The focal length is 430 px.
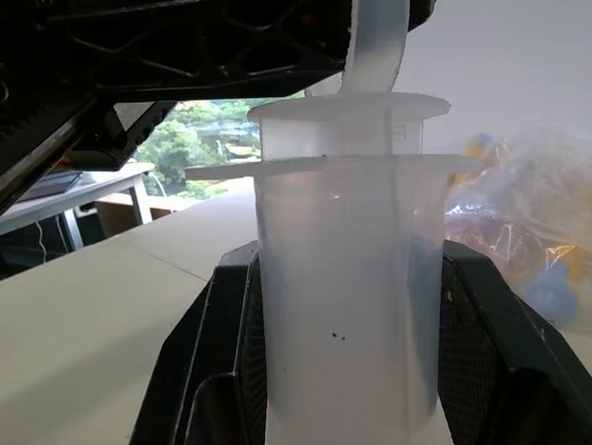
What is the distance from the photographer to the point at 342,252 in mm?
73

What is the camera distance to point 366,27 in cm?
6.6

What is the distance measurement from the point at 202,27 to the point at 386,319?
6.1 cm

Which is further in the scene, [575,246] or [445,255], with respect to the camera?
[575,246]

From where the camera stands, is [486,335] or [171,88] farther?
[171,88]

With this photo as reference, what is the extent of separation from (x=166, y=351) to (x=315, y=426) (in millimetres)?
34

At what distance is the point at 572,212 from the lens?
1.242 ft

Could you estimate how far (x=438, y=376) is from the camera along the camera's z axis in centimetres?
8.1

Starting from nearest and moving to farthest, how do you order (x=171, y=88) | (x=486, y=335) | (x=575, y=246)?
(x=486, y=335) < (x=171, y=88) < (x=575, y=246)

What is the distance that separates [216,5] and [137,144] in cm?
4.7

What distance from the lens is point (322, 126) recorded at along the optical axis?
7.3 centimetres

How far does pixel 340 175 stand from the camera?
0.069 m

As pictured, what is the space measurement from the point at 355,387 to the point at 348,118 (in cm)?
4.7

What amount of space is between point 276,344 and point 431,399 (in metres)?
0.032

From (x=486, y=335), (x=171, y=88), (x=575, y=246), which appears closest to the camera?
(x=486, y=335)

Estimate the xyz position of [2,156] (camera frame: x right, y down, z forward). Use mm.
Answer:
(-56, -13, 79)

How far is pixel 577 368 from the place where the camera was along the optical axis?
0.193ft

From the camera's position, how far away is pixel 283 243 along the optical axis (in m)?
0.077

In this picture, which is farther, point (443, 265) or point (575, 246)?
point (575, 246)

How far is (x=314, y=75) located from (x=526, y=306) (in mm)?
53

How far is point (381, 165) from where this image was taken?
6.9 cm

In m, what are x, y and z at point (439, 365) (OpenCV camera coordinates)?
(0.027, 0.027, 0.081)

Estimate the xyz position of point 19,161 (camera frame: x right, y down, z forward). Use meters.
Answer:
(-0.054, -0.012, 0.081)
